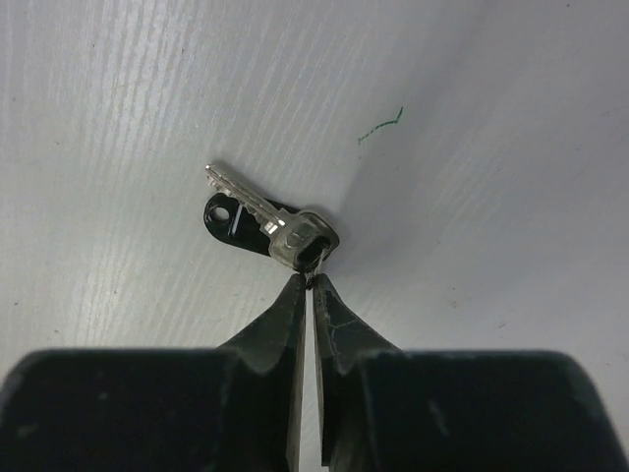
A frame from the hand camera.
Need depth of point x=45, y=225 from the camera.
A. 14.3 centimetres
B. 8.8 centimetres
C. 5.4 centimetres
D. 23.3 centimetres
A.
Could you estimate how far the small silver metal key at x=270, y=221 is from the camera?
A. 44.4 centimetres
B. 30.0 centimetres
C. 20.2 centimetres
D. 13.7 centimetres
D.
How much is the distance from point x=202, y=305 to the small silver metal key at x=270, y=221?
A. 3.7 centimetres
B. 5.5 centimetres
B.
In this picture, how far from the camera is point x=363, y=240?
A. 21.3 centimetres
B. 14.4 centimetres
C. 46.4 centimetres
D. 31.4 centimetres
B.
